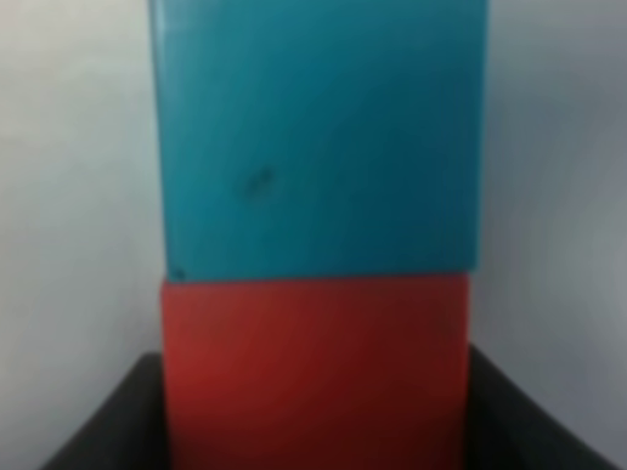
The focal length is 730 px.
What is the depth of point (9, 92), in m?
0.126
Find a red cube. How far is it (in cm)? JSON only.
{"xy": [316, 381], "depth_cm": 9.6}
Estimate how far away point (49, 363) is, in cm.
13.8
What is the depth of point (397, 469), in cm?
9.9
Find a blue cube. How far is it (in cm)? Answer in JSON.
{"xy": [316, 108], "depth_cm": 8.7}
